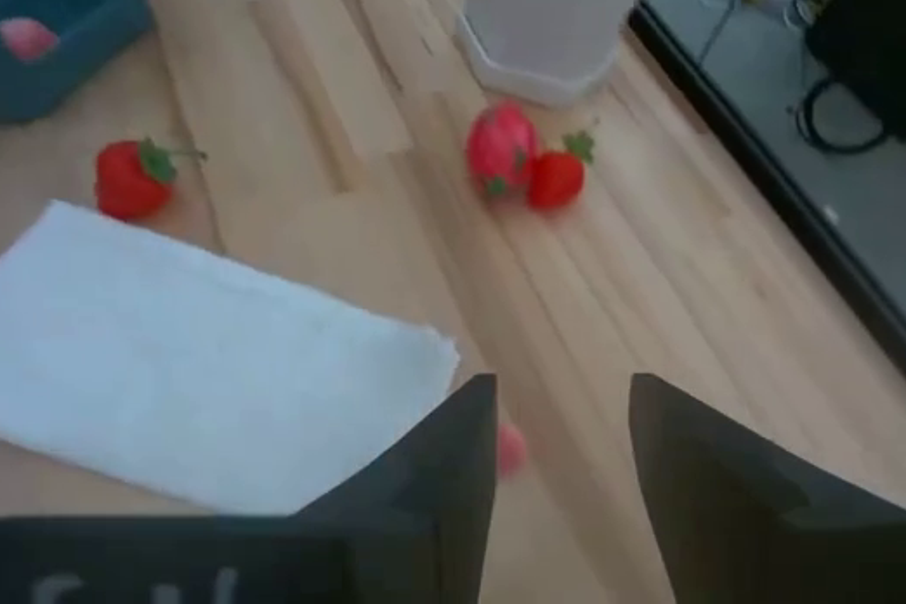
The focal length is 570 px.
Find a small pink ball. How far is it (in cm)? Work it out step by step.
Location: (511, 443)
Opposite edges: (512, 424), (512, 474)
Span in the image = 474 - 424 = 50 px
Real span ≈ 2.6 cm
Depth = focal length · real span / span in the image = 570 · 2.6 / 50 = 29.6 cm
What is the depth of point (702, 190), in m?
0.443
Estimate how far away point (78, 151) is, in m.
0.330
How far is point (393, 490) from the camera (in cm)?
6.3
